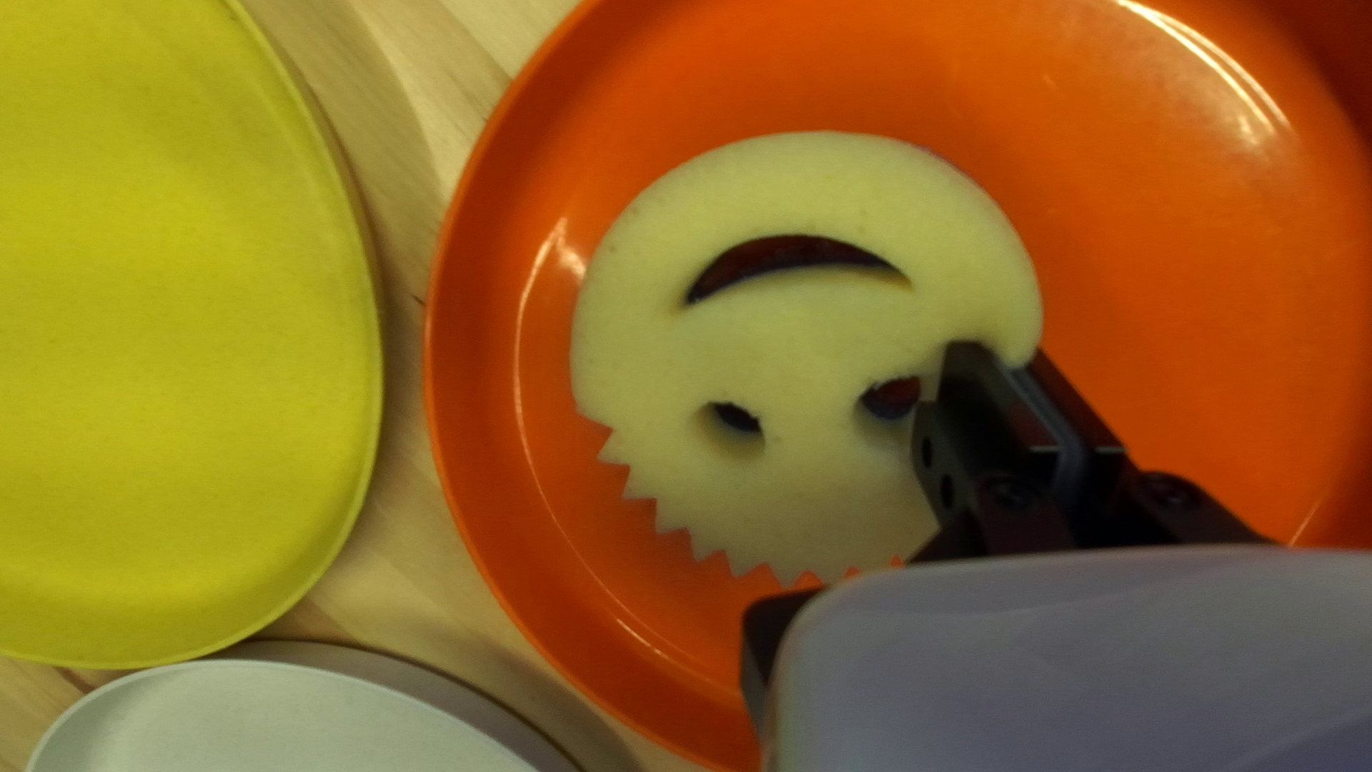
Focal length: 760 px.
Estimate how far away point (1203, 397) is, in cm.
19.4
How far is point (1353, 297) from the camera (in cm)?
18.0
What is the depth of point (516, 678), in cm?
26.4
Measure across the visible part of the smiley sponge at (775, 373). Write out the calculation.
Physical span ≈ 10.1 cm
Edges: (687, 532), (903, 143)
Span in the image = √((903 - 687)² + (532 - 143)²) = 445 px
